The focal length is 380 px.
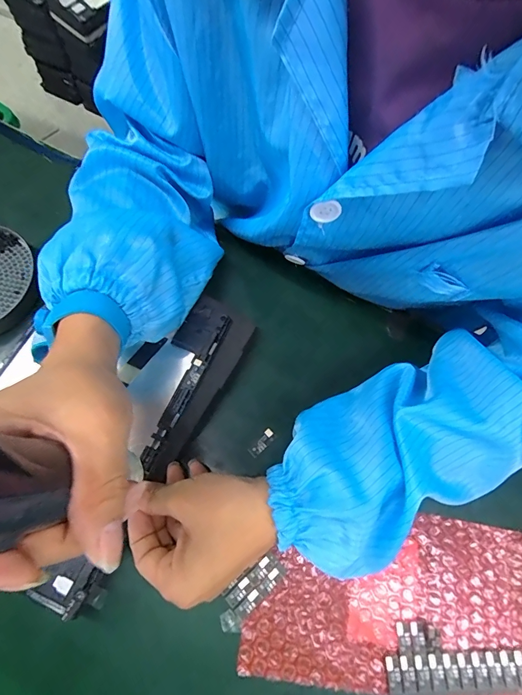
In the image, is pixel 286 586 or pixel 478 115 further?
pixel 286 586

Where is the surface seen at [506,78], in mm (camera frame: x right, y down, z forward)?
(96, -105, 147)

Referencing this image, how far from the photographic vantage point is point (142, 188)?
30.2 cm

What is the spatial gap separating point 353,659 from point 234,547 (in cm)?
13.2

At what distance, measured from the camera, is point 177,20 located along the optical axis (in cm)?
23.2

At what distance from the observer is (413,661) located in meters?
0.257

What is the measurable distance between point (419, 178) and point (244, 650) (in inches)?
12.28

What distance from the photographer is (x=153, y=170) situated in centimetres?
29.3

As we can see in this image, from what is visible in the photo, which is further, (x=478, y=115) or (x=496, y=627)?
(x=496, y=627)

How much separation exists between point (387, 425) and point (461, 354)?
84 mm

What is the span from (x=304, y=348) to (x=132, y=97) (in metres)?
0.236

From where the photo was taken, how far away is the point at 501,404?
0.759 feet

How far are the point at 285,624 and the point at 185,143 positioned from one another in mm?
359

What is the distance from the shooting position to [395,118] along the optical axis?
0.191m

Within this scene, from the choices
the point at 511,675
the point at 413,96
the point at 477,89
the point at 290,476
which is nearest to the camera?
the point at 477,89

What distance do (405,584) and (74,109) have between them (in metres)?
1.443

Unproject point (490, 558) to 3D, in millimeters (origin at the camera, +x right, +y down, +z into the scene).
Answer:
(172, 158, 283)

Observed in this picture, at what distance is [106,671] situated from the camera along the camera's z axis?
0.862 ft

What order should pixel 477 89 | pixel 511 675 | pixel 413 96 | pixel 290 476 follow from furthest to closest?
pixel 511 675
pixel 290 476
pixel 413 96
pixel 477 89

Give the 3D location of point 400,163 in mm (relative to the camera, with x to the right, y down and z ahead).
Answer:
(68, -90, 184)

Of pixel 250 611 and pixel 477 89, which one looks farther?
pixel 250 611

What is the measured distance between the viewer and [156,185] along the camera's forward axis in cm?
30.8

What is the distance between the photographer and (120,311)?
0.245 metres
